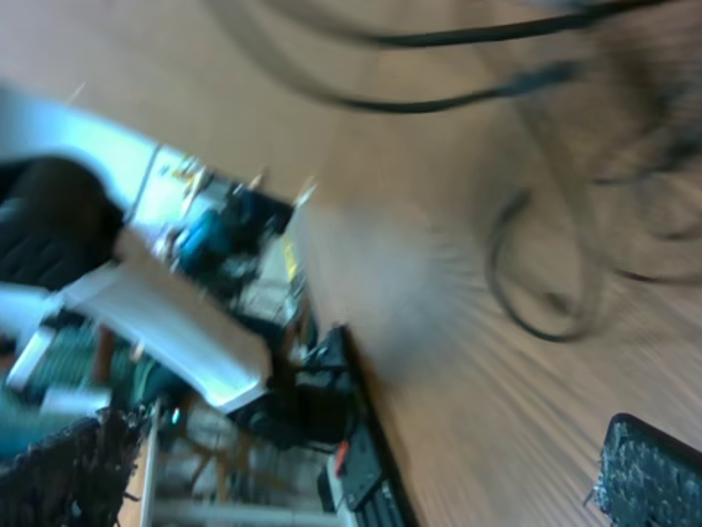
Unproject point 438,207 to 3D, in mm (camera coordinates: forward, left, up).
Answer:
(569, -105, 68)

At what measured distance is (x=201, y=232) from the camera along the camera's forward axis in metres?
2.809

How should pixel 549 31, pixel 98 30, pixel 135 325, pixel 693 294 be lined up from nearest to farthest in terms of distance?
1. pixel 693 294
2. pixel 135 325
3. pixel 549 31
4. pixel 98 30

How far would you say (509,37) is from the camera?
1.814 ft

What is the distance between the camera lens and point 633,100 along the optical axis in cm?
37.4

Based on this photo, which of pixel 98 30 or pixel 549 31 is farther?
pixel 98 30

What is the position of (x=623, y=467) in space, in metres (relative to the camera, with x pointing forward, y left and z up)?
(0.086, -0.051, -0.038)

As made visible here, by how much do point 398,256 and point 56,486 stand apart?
1.797ft

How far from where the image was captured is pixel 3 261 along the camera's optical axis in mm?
320

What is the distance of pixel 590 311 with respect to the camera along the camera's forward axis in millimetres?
351

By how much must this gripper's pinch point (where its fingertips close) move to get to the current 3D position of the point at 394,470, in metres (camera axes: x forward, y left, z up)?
(0.388, -0.040, -0.177)

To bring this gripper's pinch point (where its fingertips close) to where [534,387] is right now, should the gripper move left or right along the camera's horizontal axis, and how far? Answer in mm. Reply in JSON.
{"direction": "right", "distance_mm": 142}

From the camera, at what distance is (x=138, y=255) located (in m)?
0.372

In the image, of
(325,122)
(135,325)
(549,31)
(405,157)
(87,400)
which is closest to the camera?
(135,325)

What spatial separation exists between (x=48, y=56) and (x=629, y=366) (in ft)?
3.108

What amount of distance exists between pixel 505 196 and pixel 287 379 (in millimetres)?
290

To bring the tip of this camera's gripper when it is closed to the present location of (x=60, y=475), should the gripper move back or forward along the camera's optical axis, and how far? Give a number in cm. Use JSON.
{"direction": "back", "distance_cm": 2.1}

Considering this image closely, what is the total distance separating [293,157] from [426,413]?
2.168ft

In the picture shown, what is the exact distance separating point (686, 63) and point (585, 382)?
25.4 cm

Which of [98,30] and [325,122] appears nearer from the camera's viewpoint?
[98,30]

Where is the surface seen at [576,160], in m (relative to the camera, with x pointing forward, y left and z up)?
(0.407, -0.200, 0.091)

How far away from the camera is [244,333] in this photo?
18.16 inches

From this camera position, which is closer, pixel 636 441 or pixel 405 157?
pixel 636 441

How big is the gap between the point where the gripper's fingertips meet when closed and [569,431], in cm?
29.8

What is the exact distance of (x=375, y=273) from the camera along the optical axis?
648 millimetres

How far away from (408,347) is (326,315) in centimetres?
23.1

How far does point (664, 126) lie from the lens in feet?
1.129
